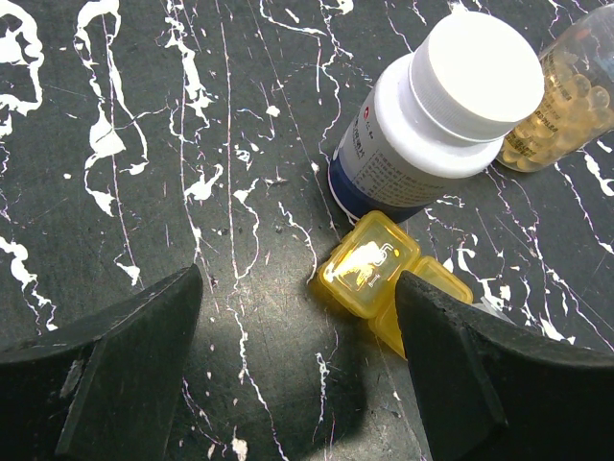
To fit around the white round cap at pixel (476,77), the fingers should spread 37 mm.
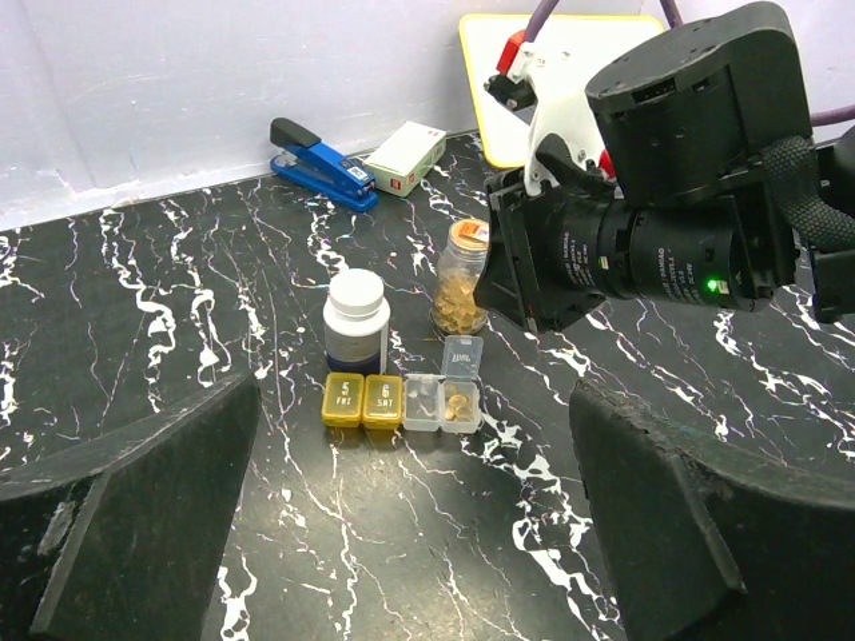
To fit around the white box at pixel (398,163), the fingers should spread 63 mm.
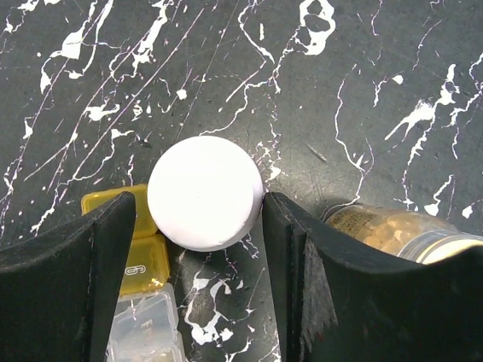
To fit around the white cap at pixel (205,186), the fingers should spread 42 mm.
